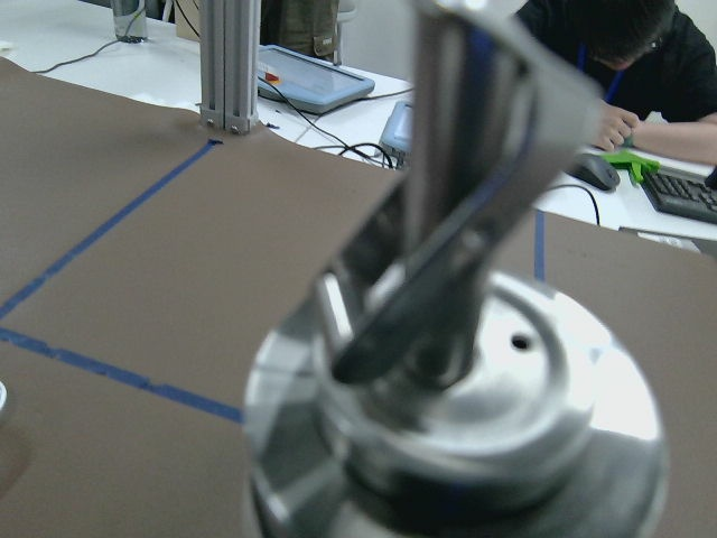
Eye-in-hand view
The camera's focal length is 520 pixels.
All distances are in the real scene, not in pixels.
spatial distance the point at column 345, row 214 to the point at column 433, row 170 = 0.43 metres
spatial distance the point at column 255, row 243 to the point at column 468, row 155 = 0.39 metres
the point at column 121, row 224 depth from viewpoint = 0.48 metres
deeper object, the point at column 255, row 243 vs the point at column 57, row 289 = the point at column 255, row 243
